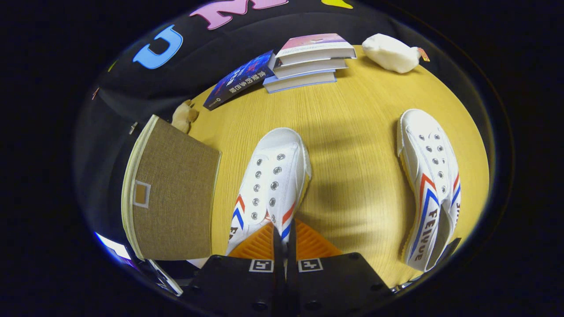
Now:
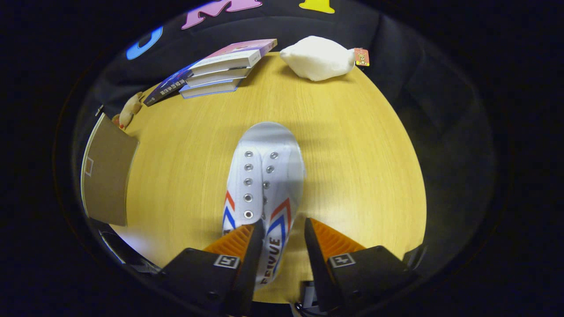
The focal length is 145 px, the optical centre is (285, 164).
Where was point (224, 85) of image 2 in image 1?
[324, 75]
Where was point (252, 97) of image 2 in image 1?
[362, 86]
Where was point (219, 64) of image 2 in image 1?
[316, 53]
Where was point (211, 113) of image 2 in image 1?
[328, 103]
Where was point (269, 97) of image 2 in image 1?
[379, 87]
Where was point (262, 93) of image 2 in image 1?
[369, 83]
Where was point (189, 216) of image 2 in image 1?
[351, 221]
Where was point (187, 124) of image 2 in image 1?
[299, 117]
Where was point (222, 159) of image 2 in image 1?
[377, 149]
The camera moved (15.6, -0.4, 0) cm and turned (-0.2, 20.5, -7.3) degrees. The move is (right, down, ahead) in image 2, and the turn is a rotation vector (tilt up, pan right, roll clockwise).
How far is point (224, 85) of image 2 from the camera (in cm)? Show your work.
Same point in image 1: (324, 75)
Lens distortion: too large to triangulate
Estimated depth ≈ 25.7 cm
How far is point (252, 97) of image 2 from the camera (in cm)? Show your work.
Same point in image 1: (362, 86)
Lens distortion: too large to triangulate
Estimated depth ≈ 26.1 cm
